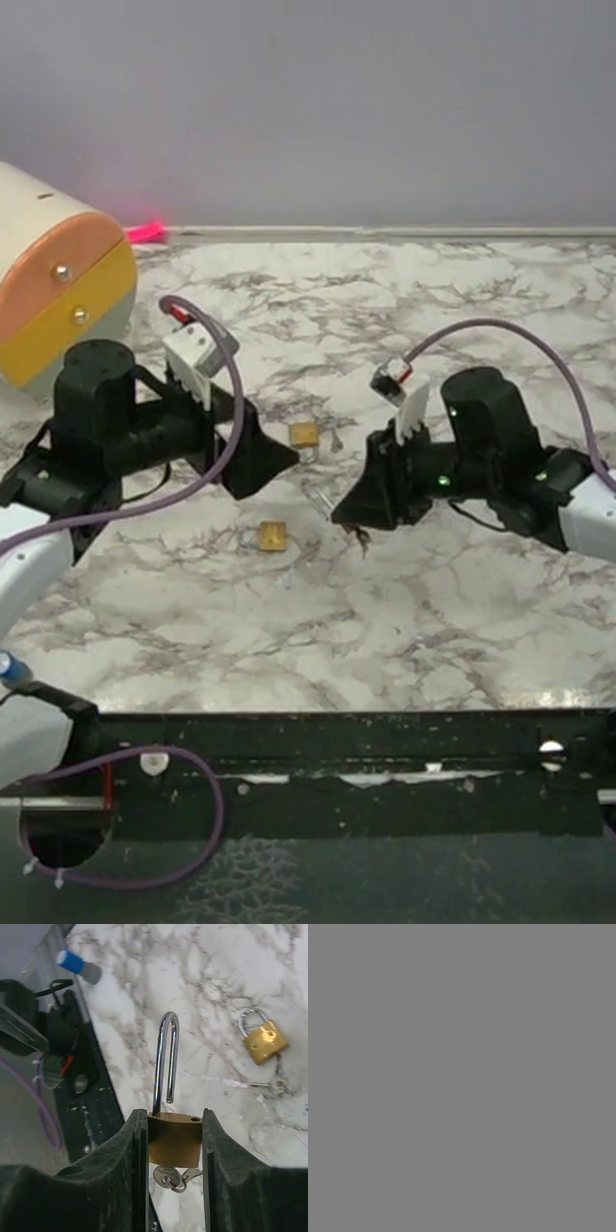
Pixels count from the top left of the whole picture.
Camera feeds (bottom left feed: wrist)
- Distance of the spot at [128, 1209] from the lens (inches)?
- Around 3.2in.
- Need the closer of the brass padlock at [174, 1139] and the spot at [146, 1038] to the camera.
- The brass padlock at [174, 1139].
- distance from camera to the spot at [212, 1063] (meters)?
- Around 0.311m.
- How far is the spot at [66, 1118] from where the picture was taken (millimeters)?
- Around 468mm.
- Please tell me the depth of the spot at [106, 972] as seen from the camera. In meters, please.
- Around 0.469m.
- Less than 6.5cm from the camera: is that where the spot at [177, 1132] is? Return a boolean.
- False
